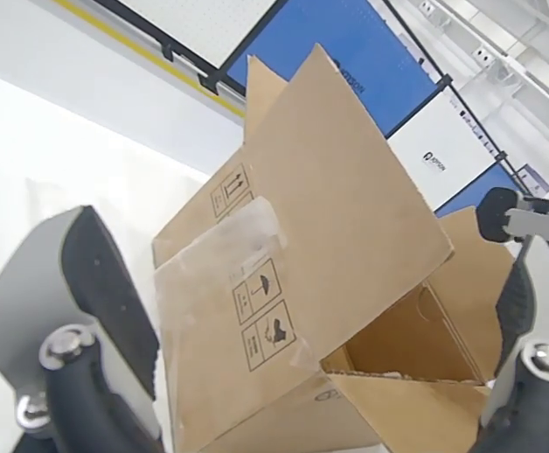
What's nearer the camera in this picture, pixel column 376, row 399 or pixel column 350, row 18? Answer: Pixel column 376, row 399.
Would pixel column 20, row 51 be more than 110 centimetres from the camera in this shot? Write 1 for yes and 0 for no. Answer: 1
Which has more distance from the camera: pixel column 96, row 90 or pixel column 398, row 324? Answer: Pixel column 96, row 90.
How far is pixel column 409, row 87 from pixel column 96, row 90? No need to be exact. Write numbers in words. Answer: Two hundred sixteen centimetres.
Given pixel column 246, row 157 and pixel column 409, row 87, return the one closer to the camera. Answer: Pixel column 246, row 157.
